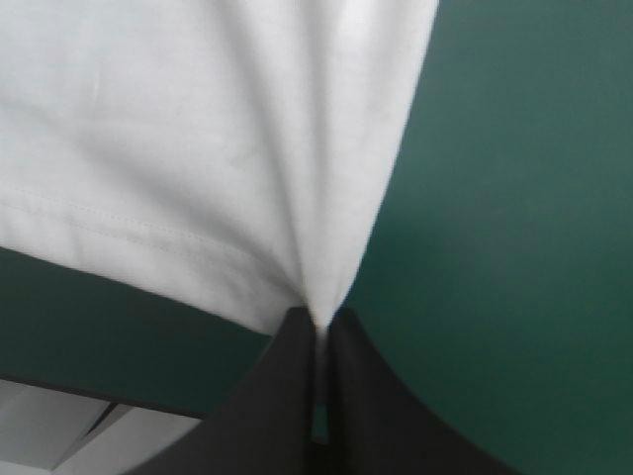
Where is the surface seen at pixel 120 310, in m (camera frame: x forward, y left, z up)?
(0.177, 0.070, -0.034)

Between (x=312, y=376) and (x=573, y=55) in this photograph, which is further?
(x=573, y=55)

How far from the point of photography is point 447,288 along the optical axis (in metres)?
0.177

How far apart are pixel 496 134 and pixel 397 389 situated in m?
0.114

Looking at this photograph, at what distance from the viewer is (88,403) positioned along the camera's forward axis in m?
0.183

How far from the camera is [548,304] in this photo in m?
0.178

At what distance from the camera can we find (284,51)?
5.91 inches

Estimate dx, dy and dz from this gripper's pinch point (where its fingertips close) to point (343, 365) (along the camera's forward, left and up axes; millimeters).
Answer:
(-32, -4, 4)

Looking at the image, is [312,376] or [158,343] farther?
[158,343]

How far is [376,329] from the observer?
7.03 inches

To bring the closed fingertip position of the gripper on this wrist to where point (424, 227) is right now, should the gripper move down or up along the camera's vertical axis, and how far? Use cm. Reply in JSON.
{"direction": "up", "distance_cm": 2.8}

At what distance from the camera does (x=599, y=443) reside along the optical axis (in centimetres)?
18.8

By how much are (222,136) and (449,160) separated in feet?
0.256

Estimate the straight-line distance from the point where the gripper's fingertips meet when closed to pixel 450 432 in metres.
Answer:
0.055

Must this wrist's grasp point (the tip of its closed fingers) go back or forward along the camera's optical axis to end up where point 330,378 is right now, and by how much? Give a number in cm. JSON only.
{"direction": "back", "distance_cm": 2.3}

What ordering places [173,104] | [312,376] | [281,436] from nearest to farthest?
[281,436]
[312,376]
[173,104]

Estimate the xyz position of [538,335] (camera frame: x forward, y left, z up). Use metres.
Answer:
(0.180, -0.081, -0.044)

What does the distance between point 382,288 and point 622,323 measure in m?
0.089

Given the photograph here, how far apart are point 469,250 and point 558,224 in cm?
3.2

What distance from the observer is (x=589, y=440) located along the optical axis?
0.188 meters

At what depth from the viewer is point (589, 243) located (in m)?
0.175

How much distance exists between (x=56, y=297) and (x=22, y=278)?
1.3cm

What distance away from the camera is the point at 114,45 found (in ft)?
0.522

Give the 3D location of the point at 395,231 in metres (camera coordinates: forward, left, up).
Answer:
(0.174, -0.028, -0.006)

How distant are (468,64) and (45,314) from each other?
17.1 cm

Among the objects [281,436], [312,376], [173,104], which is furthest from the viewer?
[173,104]
